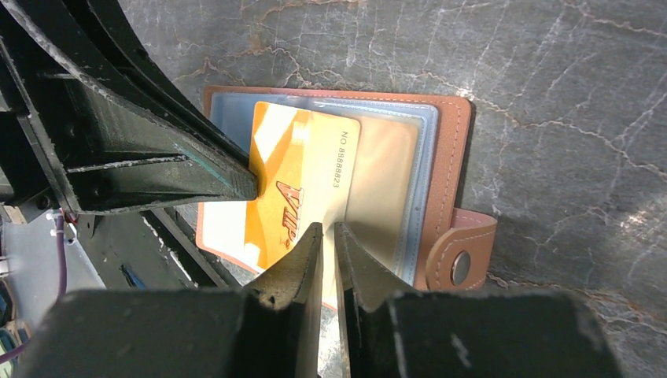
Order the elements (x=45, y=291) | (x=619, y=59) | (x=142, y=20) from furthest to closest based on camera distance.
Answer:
(x=45, y=291)
(x=142, y=20)
(x=619, y=59)

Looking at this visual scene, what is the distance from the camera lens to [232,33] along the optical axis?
196 millimetres

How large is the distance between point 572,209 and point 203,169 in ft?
0.482

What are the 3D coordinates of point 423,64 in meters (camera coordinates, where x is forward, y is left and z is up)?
(0.131, -0.035, 0.049)

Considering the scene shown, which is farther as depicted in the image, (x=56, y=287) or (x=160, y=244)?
(x=56, y=287)

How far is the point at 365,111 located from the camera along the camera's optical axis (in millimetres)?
140

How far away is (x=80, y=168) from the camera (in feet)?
0.477

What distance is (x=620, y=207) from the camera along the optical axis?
0.100m

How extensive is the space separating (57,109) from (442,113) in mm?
154

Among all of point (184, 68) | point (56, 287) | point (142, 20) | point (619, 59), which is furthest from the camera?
point (56, 287)

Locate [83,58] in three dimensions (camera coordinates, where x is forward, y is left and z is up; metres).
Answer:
(0.128, 0.095, 0.050)

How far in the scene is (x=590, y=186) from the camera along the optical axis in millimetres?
104

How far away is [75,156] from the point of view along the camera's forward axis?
0.147 meters

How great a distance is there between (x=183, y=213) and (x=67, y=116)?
0.116 metres

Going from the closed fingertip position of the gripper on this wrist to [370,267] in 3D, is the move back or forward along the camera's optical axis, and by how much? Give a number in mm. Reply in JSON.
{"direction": "back", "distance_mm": 57}

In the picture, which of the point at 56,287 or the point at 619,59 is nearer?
the point at 619,59

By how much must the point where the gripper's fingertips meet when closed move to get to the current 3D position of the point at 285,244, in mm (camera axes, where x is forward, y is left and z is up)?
(16, 22, -9)

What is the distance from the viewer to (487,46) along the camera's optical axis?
0.117 metres

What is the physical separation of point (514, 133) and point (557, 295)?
3.77 inches

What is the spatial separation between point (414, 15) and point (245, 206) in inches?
4.69

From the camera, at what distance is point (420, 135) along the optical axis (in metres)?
0.129

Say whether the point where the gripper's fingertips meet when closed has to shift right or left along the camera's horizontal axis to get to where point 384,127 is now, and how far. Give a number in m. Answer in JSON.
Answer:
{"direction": "right", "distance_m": 0.022}

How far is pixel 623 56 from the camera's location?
0.096 meters

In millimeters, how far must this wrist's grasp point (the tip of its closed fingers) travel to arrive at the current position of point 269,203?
36

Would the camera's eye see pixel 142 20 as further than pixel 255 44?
Yes

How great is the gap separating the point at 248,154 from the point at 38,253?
1.693 feet

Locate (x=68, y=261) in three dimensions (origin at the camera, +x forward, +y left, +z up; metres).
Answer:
(0.413, 0.323, -0.087)
